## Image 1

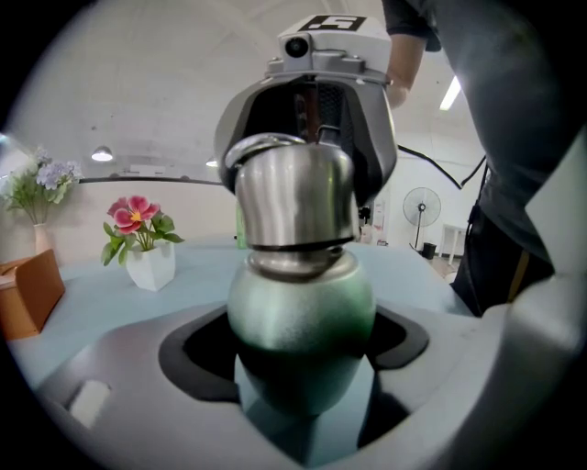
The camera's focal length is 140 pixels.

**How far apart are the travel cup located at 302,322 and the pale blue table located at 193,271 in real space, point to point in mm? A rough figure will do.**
288 millimeters

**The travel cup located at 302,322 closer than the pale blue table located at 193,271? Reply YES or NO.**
YES

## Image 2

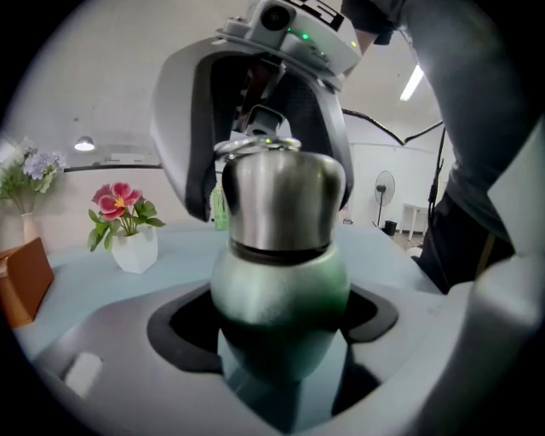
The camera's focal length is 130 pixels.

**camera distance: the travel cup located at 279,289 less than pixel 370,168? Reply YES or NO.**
YES

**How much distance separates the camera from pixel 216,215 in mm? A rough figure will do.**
408 millimeters

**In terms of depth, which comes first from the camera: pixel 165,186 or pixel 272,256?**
pixel 272,256

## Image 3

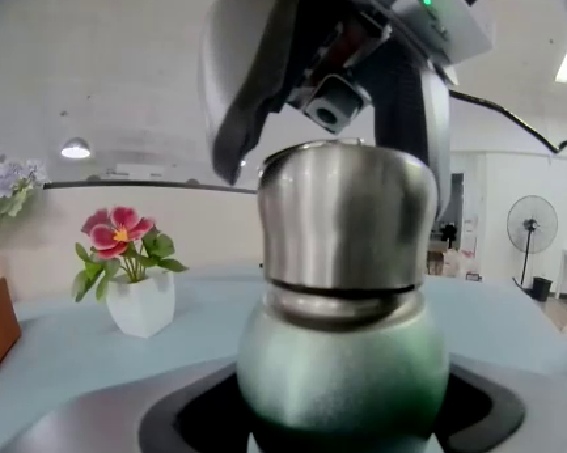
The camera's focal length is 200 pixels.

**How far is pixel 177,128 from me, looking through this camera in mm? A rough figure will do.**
4457 millimeters

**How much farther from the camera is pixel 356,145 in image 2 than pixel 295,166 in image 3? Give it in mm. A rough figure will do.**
2364 millimeters

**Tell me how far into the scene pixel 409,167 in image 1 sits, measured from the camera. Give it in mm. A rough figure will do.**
2148 millimeters

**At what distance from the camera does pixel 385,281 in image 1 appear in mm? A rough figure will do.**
228 millimeters

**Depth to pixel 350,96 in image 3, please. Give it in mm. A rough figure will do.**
125 millimeters

